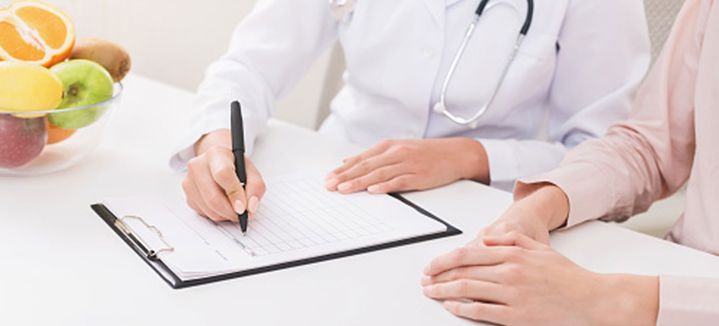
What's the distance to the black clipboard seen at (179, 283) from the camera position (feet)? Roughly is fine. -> Roughly 3 feet.
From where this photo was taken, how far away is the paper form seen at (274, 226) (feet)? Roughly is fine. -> Roughly 4 feet.
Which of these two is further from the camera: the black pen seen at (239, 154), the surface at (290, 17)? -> The surface at (290, 17).
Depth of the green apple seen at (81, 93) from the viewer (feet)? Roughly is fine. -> Roughly 4 feet.
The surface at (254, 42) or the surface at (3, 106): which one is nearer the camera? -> The surface at (3, 106).
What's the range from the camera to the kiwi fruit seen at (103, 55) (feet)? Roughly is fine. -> Roughly 4 feet.
